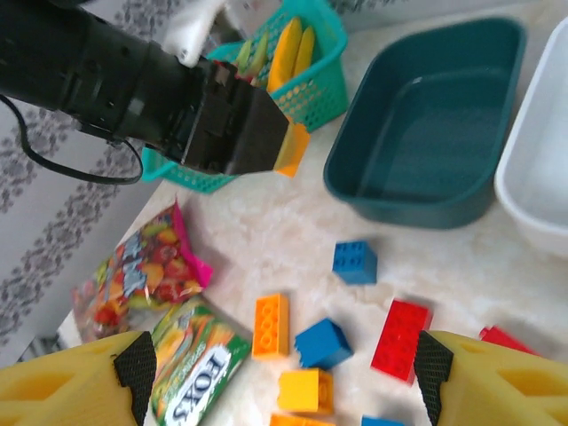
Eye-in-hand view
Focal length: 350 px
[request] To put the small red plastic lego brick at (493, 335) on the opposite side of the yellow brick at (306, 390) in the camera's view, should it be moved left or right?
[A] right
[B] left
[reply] [B]
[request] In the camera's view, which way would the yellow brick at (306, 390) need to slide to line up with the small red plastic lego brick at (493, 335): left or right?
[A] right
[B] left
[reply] [A]
